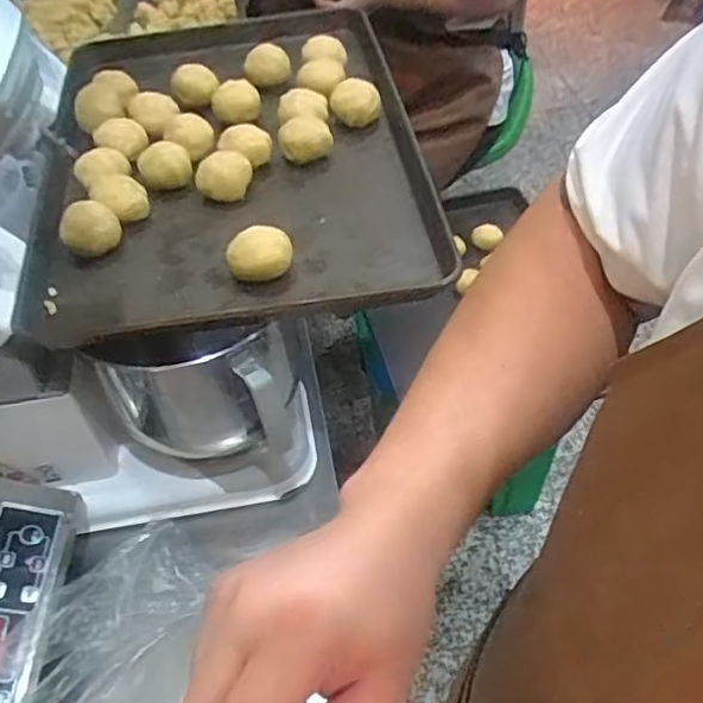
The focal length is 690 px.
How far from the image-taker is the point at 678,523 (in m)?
0.240

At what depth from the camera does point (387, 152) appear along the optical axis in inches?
32.84

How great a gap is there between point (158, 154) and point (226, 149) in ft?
0.253

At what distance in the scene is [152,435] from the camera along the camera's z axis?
0.686 metres

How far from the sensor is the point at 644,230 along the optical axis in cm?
33.9

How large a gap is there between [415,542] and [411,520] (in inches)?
0.39

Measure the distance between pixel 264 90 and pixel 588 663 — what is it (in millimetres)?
832

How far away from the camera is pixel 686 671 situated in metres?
0.212

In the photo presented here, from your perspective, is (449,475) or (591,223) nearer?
(449,475)

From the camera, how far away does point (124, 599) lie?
0.665 m

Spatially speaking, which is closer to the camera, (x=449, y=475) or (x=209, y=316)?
(x=449, y=475)

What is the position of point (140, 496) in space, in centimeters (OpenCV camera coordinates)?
(-24.0, 17.0, 76.1)

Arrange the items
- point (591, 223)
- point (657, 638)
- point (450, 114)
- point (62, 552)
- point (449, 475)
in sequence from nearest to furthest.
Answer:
point (657, 638)
point (449, 475)
point (591, 223)
point (62, 552)
point (450, 114)

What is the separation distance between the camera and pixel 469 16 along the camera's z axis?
1512 mm

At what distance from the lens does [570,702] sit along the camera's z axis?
0.857 ft

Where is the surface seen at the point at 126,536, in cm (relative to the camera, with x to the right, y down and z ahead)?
(-26.4, 22.0, 77.7)

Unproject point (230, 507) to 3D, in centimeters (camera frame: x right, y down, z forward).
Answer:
(-14.2, 18.7, 78.1)

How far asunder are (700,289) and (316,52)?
76.2 cm

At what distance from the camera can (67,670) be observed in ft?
1.979

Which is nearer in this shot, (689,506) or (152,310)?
(689,506)

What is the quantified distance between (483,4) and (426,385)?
135.1 cm

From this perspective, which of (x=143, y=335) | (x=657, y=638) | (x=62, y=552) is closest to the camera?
(x=657, y=638)

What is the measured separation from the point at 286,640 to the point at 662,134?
0.910 ft
